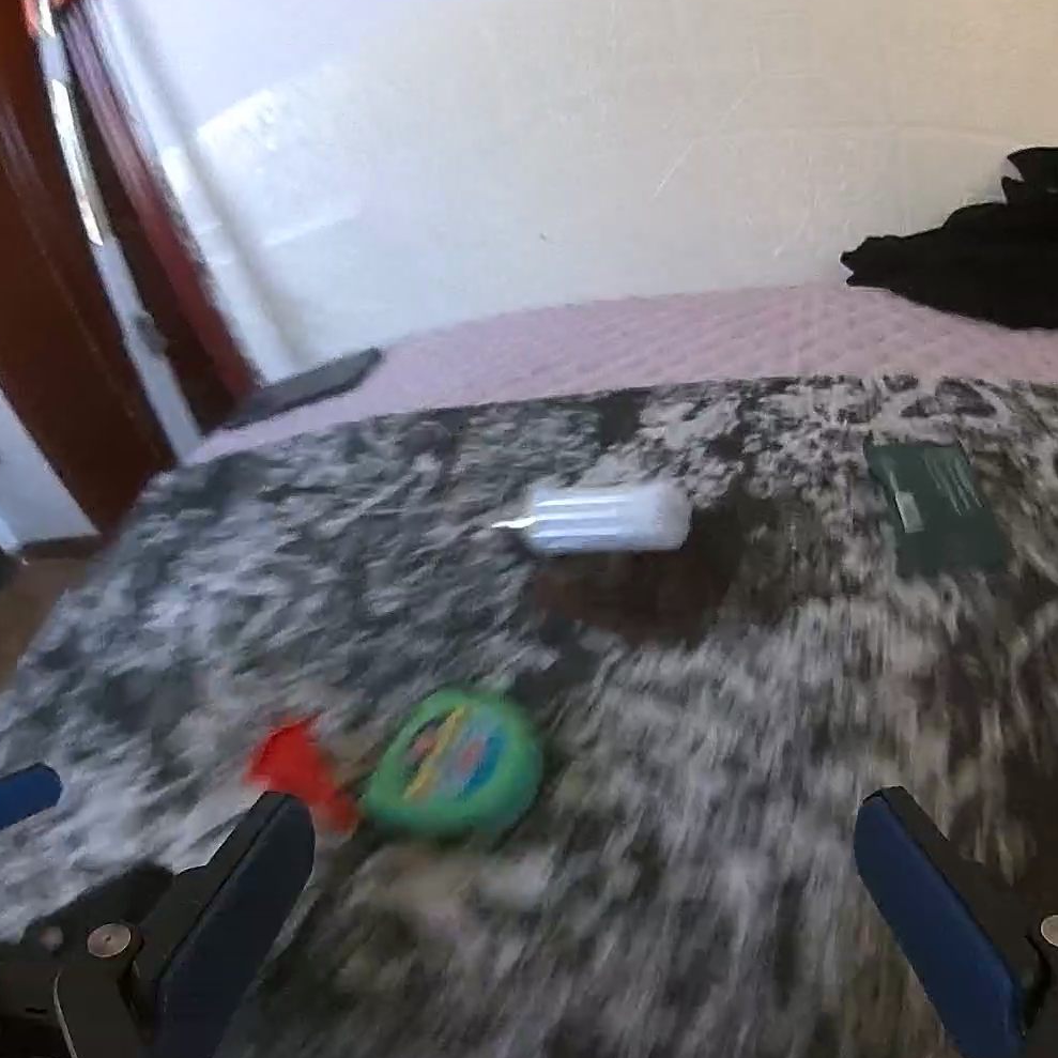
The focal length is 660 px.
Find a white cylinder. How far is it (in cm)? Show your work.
Pixel: (600, 517)
Edges: (592, 485), (594, 553)
Size in the image = sqrt((594 - 592)^2 + (553 - 485)^2) = 68 px
Actual size ≈ 3.0 cm
Depth = focal length * actual size / size in the image = 660 * 3.0 / 68 = 29.1 cm
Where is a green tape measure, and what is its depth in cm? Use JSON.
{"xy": [456, 766], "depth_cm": 22.7}
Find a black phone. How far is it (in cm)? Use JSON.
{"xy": [311, 381], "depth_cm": 58.5}
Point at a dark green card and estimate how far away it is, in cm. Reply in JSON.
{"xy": [937, 504], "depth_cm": 27.3}
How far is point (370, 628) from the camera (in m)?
0.31
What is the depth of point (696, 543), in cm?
29.5
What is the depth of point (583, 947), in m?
0.19
